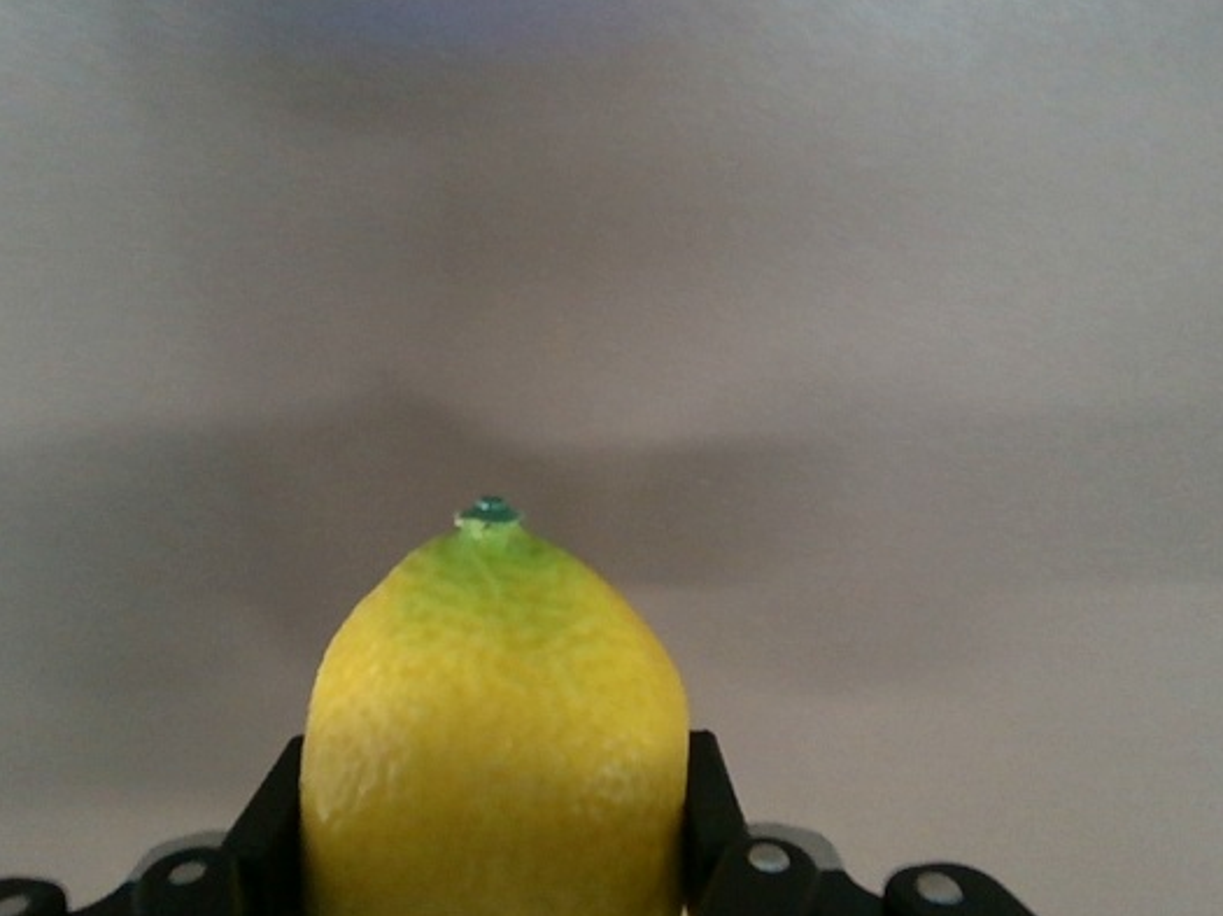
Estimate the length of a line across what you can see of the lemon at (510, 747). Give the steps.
Actual size: about 5.4 cm
Edges: (304, 747), (686, 747)
Size in the image = 686 - 304 = 382 px
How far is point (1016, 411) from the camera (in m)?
0.194
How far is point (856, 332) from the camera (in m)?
0.189
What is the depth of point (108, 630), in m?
0.247
